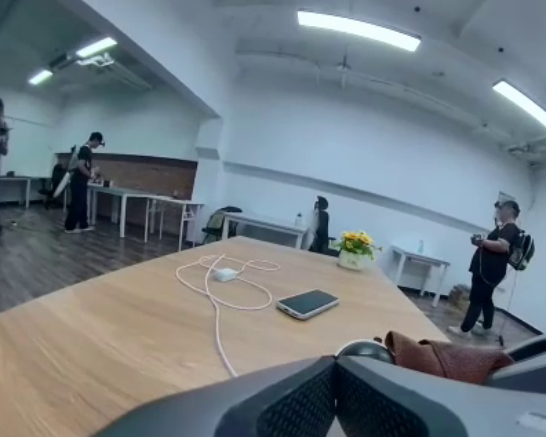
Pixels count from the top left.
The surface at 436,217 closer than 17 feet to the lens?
Yep.
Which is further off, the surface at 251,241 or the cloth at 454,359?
The surface at 251,241.
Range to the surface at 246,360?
0.8 feet.
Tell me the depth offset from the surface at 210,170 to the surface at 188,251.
-9.1 feet.
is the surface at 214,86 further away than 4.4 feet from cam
Yep.
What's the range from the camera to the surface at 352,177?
9.8 feet.
